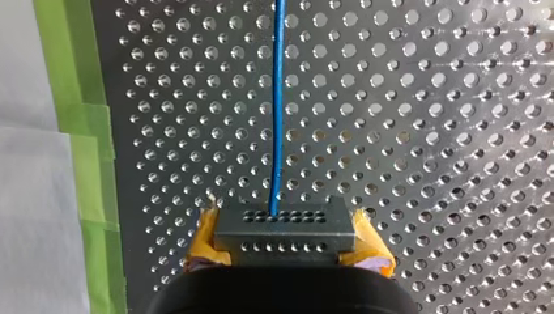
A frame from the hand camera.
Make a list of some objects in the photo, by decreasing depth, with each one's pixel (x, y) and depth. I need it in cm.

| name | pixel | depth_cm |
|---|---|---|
| white paper sheet | [42, 261] | 39.9 |
| white paper sheet | [26, 100] | 33.7 |
| green tape | [65, 26] | 30.8 |

